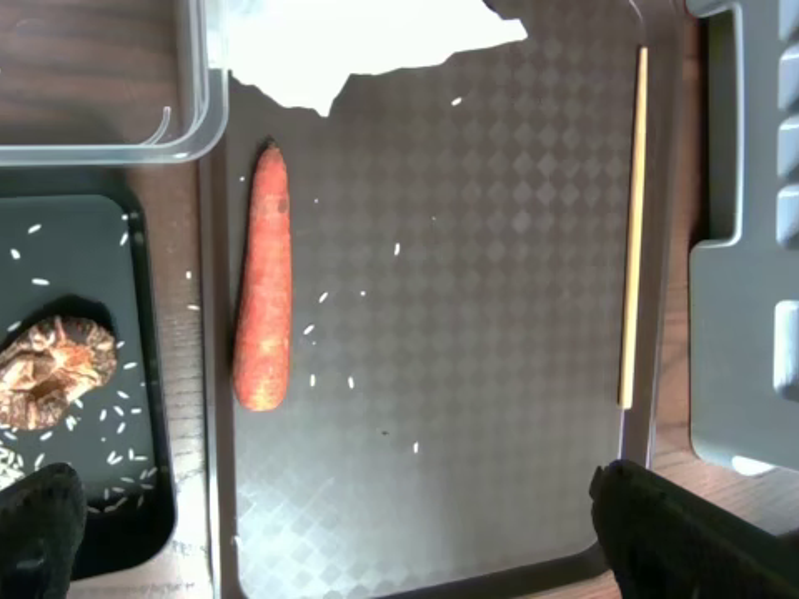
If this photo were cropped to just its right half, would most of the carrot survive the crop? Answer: no
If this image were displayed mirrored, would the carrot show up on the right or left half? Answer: right
